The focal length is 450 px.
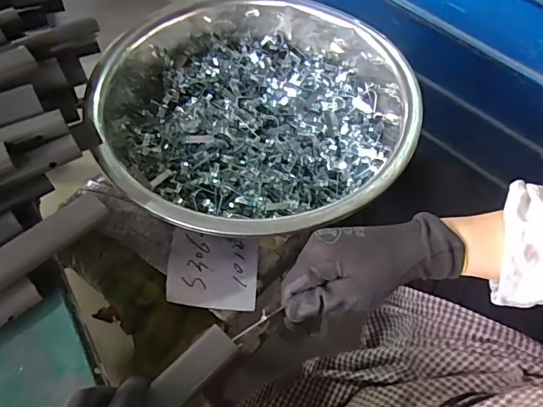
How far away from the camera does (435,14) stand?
2.742 feet

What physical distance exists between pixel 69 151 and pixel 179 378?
0.729 ft

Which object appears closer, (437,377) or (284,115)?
(437,377)

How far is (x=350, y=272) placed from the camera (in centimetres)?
34.8

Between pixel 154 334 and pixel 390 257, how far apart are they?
10.70 inches

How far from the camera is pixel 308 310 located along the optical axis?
1.159ft

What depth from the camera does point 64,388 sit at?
326 mm

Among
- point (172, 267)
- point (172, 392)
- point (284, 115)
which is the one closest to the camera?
point (172, 392)

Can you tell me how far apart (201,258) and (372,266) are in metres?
0.235

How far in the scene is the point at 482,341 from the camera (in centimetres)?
43.7

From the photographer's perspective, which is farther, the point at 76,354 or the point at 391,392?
the point at 391,392

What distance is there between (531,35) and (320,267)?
648mm

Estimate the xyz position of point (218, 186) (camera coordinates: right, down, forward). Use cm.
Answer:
(-6.2, -2.0, 52.6)

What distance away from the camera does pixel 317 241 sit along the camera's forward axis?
1.192 ft

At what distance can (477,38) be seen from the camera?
80.9 centimetres

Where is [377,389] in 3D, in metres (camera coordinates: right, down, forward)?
(0.113, 0.198, 0.468)

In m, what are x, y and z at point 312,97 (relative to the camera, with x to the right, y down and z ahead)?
(0.055, -0.140, 0.598)

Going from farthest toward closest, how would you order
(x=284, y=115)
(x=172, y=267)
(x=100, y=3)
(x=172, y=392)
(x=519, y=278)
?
(x=100, y=3), (x=284, y=115), (x=172, y=267), (x=519, y=278), (x=172, y=392)

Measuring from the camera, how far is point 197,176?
1.746 ft

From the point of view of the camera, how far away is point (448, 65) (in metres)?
0.883

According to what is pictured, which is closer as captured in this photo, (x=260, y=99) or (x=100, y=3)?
(x=260, y=99)

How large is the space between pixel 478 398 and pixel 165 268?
0.346 meters
